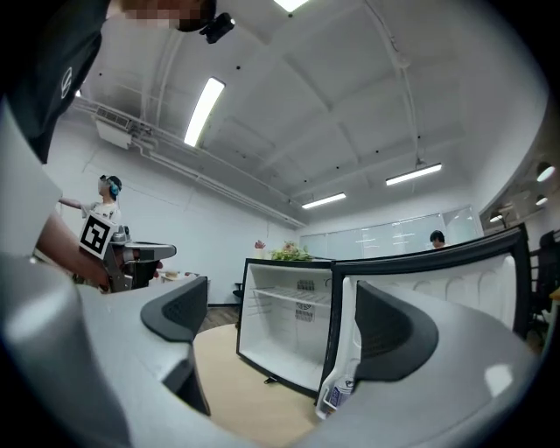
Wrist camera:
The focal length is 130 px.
Q: does the point at (277,162) sit further than 5 m away from the lens
Yes or no?
A: No
Q: What's the depth to the point at (398,194)? No need to be exact.
A: Depth: 3.2 m.
Q: Assess if the point at (283,211) is at a larger distance from the camera than the point at pixel (283,297). Yes or no?
A: Yes
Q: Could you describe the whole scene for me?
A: A small fridge with a white interior and dark edges stands open on a pale wooden surface, seen between the two dark-padded jaws of a gripper. Around it is a white-walled room with long ceiling lights, and some flowers and greenery show behind the fridge. A person in a headset is on the left, another person's head shows above the open door, and someone in dark clothing is close by at the upper left.
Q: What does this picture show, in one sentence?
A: It shows a wide-angle view from a gripper facing an open, mostly empty mini fridge in a bright white room with a few people around.
